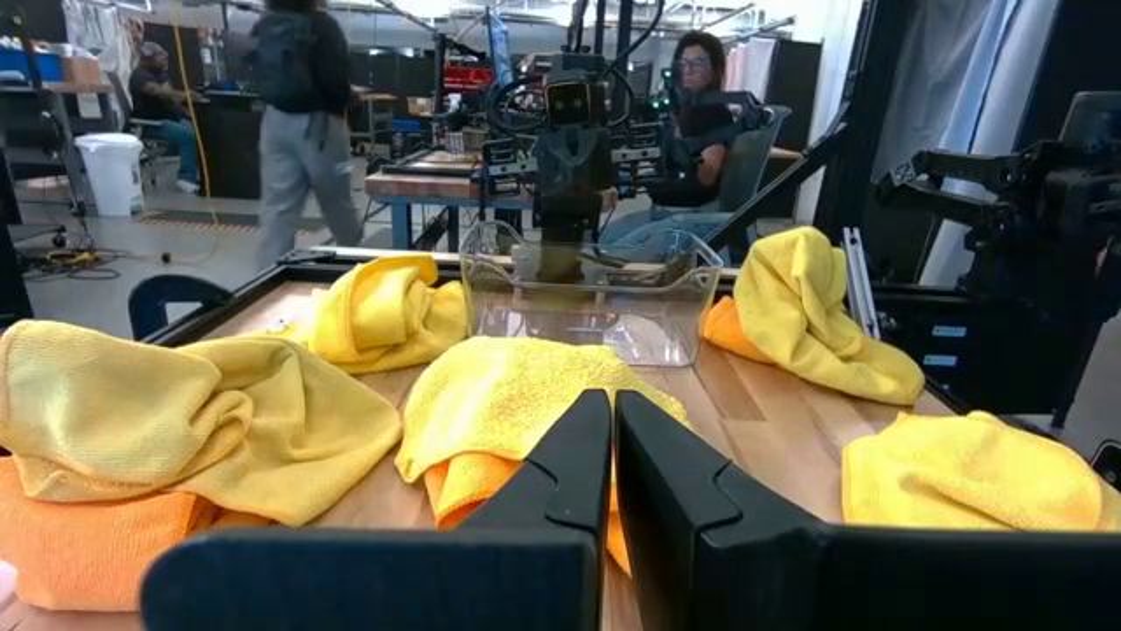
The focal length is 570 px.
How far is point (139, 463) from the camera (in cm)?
28.2
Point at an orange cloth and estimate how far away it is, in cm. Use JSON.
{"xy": [83, 549], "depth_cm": 26.3}
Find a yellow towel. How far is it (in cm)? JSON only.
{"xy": [228, 419], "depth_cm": 33.1}
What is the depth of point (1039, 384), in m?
0.828
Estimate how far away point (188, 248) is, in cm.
334.8
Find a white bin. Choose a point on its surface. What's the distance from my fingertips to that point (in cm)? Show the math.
Where the fingertips would meet: at (617, 420), depth ~ 11.0 cm
White bin: at (111, 149), depth ~ 363.2 cm
Forward = object depth - fingertip depth = 363.2 - 11.0 = 352.2 cm
Right of the fingertips ~ -294.7 cm
Down from the fingertips ~ -112.5 cm
Straight-line distance = sqrt(forward**2 + right**2 + down**2) = sqrt(352.2**2 + (-294.7)**2 + (-112.5)**2) = 472.8 cm
